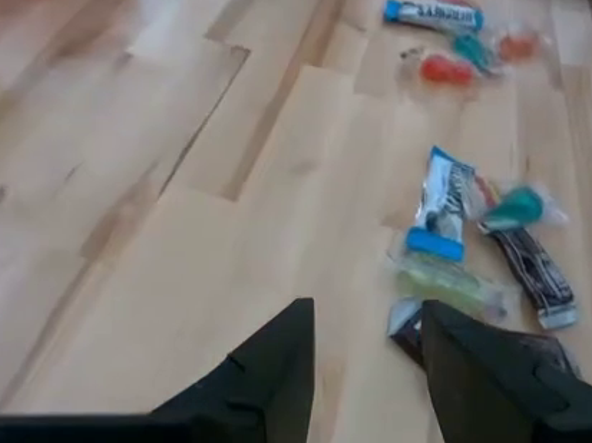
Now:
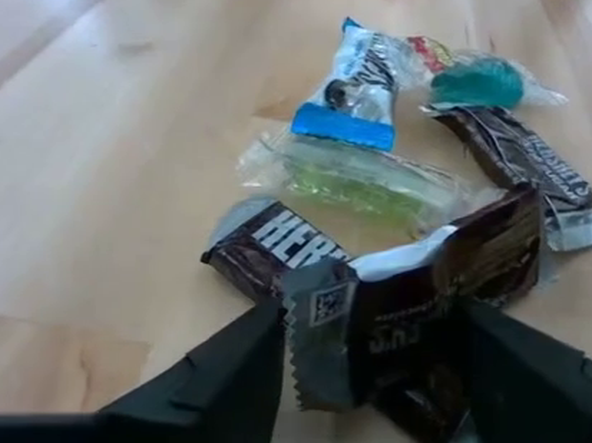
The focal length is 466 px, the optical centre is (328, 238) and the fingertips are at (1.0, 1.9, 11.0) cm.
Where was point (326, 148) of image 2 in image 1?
[426, 261]
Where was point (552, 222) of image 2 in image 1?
[544, 313]
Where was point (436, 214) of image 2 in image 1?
[483, 308]
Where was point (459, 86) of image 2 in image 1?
[501, 212]
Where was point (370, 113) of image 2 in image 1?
[450, 234]
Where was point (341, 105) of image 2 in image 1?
[435, 228]
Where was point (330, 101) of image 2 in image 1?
[429, 226]
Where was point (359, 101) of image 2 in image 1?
[445, 226]
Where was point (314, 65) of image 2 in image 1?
[411, 178]
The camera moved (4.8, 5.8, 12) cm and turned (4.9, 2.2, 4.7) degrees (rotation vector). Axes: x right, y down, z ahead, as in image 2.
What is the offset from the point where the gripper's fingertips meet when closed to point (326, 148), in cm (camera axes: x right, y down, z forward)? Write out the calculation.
Same point in image 1: (426, 261)
Lens distortion: small
Corrected for the turn = (426, 261) rotated by (-4.9, -2.2, -4.7) degrees = (411, 293)
Disparity in y = 293 - 148 = 145 px
Pixels from centre = 293 - 238 = 55 px
Depth = (focal length * move down - pixels from centre * move ahead) / disparity = (466 * 5.8 - 55 * 12) / 145 = (2702.8 - 660) / 145 = 2042.8 / 145 = 14.1 cm
Right of the camera = (x - centre x) * depth / focal length = (326 - 328) * 14.1 / 466 = -0.1 cm
Down from the camera = (y - centre y) * depth / focal length = (148 - 238) * 14.1 / 466 = -2.7 cm
From the fingertips = (right, down, depth) - fingertips = (-0.1, -2.7, 14.1) - (1.0, 1.9, 11.0) = (-1.1, -4.6, 3.1) cm
Would the fingertips close on that exact spot? no
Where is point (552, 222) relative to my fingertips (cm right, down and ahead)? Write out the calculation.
Same point in image 1: (544, 313)
Lens distortion: small
Corrected for the turn = (544, 313) rotated by (-4.9, -2.2, -4.7) degrees = (533, 335)
Disparity in y = 335 - 222 = 113 px
Pixels from centre = 335 - 238 = 97 px
Depth = (focal length * move down - pixels from centre * move ahead) / disparity = (466 * 5.8 - 97 * 12) / 113 = (2702.8 - 1164) / 113 = 1538.8 / 113 = 13.6 cm
Right of the camera = (x - centre x) * depth / focal length = (552 - 328) * 13.6 / 466 = 6.5 cm
Down from the camera = (y - centre y) * depth / focal length = (222 - 238) * 13.6 / 466 = -0.5 cm
From the fingertips = (right, down, depth) - fingertips = (6.5, -0.5, 13.6) - (1.0, 1.9, 11.0) = (5.5, -2.4, 2.6) cm
Would the fingertips close on that exact spot? no
